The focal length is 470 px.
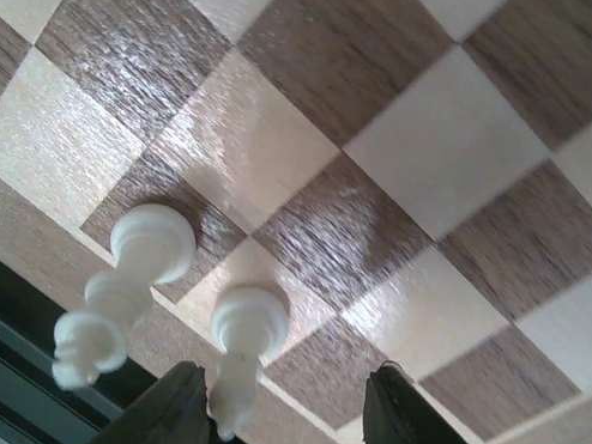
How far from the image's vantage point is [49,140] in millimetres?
105

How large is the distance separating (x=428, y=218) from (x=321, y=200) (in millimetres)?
24

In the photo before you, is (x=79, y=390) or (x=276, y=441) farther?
(x=79, y=390)

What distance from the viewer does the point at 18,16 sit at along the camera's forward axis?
0.307ft

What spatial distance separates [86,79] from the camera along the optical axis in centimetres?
9.8

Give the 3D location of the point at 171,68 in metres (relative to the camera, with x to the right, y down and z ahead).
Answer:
(-0.025, -0.031, 0.095)

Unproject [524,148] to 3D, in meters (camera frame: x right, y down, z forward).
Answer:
(0.047, -0.015, 0.097)

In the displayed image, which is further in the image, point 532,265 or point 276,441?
point 276,441

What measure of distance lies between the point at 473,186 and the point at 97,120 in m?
0.083

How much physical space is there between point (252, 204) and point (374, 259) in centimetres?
3.1

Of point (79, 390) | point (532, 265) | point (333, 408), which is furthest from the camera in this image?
point (79, 390)

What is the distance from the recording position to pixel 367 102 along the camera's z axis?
95 mm

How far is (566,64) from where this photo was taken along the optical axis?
89 mm

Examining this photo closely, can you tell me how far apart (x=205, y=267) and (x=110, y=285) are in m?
0.032

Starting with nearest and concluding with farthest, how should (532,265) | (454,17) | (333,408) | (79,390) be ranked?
(454,17) → (532,265) → (333,408) → (79,390)

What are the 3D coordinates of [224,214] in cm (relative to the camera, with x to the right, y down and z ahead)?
(-1.7, -0.2, 10.9)

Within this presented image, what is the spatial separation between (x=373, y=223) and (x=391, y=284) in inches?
0.67

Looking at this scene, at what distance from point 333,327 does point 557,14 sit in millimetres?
83

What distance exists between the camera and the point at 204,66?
95mm

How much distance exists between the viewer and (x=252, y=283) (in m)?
0.117

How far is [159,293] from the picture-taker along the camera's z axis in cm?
12.1

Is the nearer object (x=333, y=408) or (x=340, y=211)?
(x=340, y=211)

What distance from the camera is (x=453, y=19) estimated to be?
87 mm
